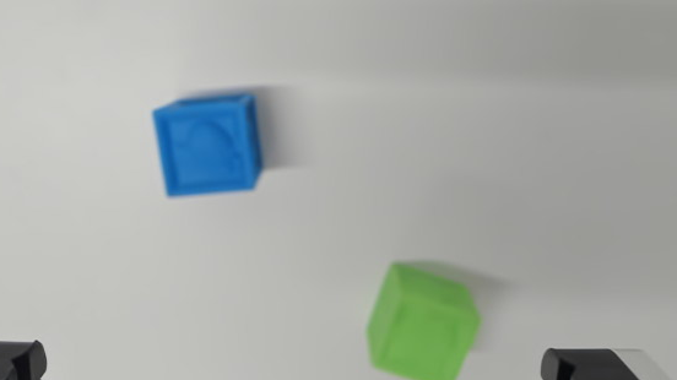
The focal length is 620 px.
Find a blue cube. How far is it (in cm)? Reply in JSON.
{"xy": [210, 144], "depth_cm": 36.9}
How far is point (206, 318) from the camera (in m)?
0.45
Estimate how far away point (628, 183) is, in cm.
41.4
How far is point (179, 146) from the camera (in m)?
0.37
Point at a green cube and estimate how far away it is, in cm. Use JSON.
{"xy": [423, 326], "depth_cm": 38.8}
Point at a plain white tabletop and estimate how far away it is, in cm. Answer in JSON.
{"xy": [52, 49], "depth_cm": 40.7}
